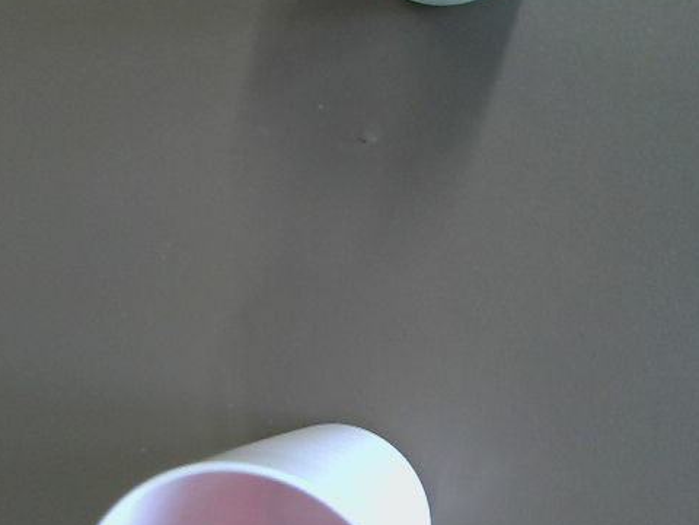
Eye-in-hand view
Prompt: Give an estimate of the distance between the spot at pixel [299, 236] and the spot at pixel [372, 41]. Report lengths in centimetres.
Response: Estimated: 6.6 cm.

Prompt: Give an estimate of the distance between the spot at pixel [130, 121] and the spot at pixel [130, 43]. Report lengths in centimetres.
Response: Estimated: 2.7 cm.

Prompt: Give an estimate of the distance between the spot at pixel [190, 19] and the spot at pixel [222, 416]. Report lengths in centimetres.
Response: Estimated: 13.3 cm.

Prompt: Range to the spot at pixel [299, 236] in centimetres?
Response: About 21.7 cm from the camera.

